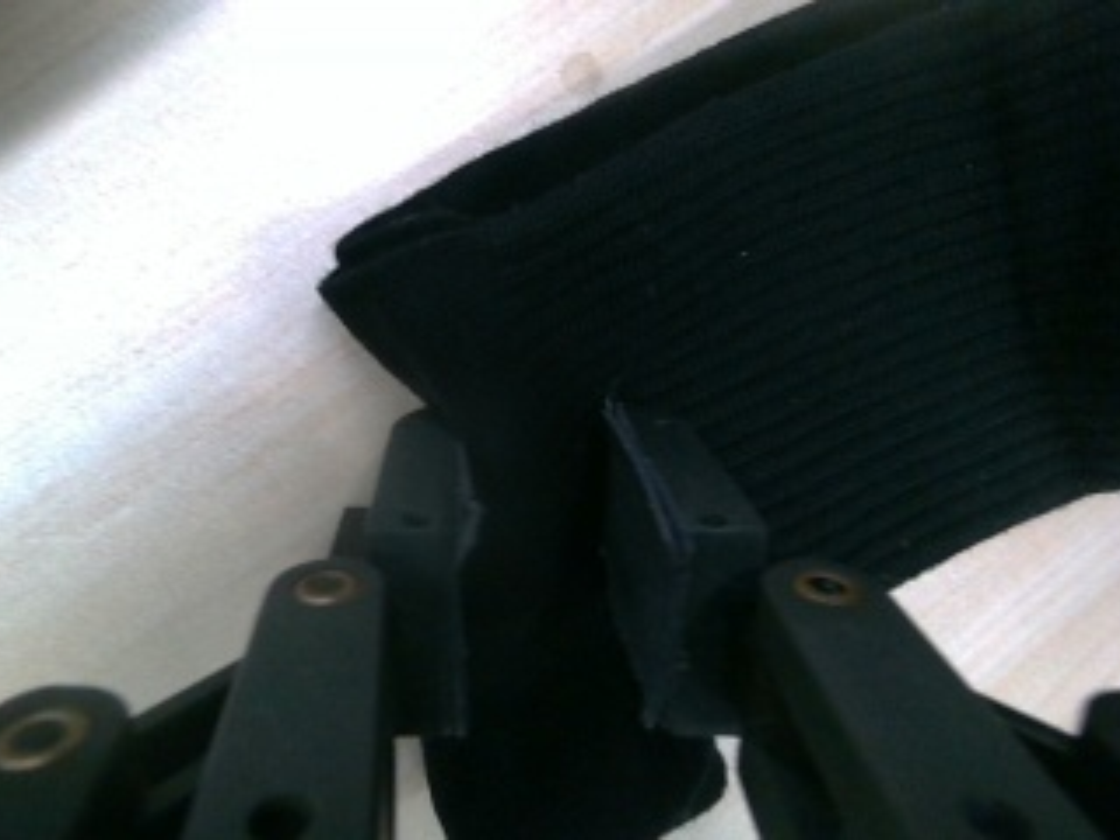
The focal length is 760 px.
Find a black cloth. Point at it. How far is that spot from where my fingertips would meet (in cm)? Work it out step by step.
Where the fingertips would meet: pixel (531, 463), depth: about 11.2 cm
Black cloth: pixel (841, 250), depth: about 9.2 cm
Ahead = object depth - fingertip depth = 9.2 - 11.2 = -2.0 cm
Right of the fingertips: about 3.6 cm
Down from the fingertips: about -2.7 cm
Straight-line distance = sqrt(ahead^2 + right^2 + down^2) = sqrt((-2.0)^2 + 3.6^2 + (-2.7)^2) = 4.9 cm
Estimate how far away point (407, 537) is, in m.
0.07
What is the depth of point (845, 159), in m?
0.09
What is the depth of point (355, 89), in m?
0.11
